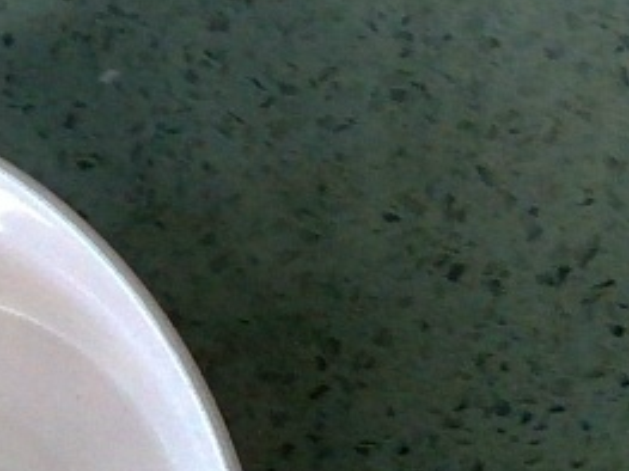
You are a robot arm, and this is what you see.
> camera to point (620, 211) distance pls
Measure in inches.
Estimated at 6 inches.
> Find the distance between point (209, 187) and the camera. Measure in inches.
It's roughly 6 inches from the lens.
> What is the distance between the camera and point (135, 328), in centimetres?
It's 10 centimetres away.
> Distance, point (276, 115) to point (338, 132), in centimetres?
About 1 centimetre apart.
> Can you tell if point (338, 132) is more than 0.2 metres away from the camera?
No.
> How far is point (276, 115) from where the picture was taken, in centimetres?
Close to 15 centimetres.
